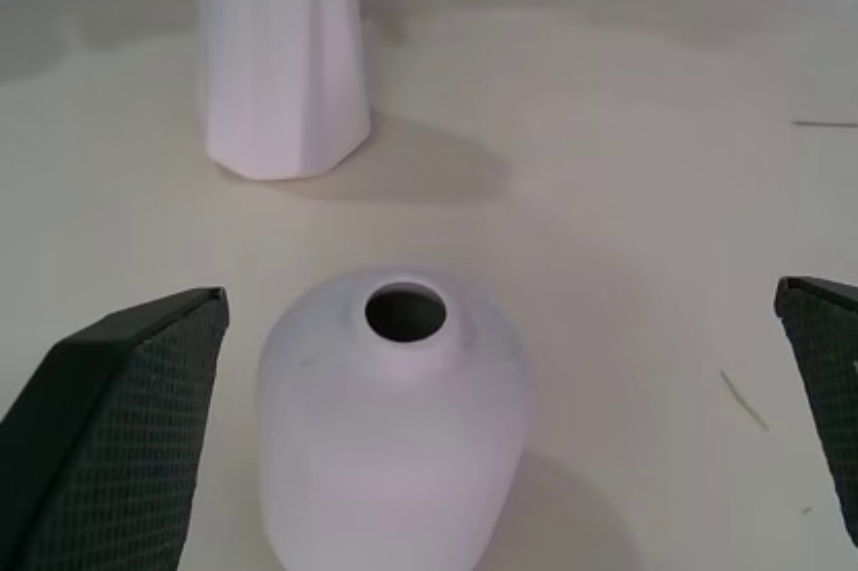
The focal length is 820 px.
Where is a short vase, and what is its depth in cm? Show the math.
Position in the image: (397, 433)
Endpoints: (258, 440), (524, 440)
Apparent size = 524 - 258 = 266 px
Real size ≈ 6.3 cm
Depth = focal length × real size / apparent size = 820 × 6.3 / 266 = 19.4 cm
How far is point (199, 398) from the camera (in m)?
0.095
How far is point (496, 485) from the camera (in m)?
0.193
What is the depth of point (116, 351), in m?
0.074
